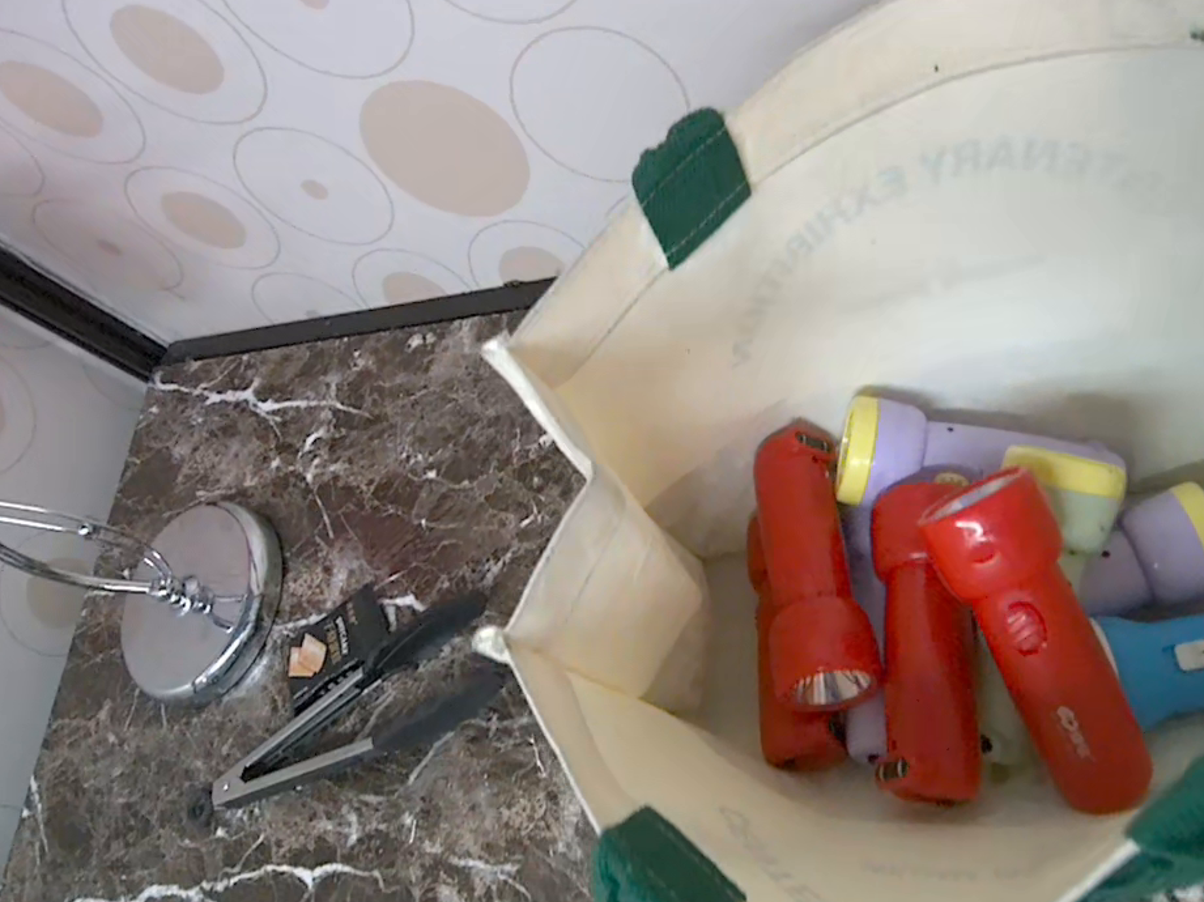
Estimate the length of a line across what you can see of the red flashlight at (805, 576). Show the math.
True span ≈ 12.5 cm
Edges: (775, 432), (833, 708)
Span in pixels = √((833 − 775)² + (708 − 432)²) = 282 px
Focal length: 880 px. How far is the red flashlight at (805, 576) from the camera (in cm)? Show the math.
Distance from the camera = focal length × true span / span in pixels = 880 × 12.5 / 282 = 39.0 cm
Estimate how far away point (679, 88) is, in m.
0.48
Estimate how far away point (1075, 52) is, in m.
0.28
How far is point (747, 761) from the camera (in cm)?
39.4
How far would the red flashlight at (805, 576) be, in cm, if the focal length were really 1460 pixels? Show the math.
Distance from the camera = focal length × true span / span in pixels = 1460 × 12.5 / 282 = 64.7 cm
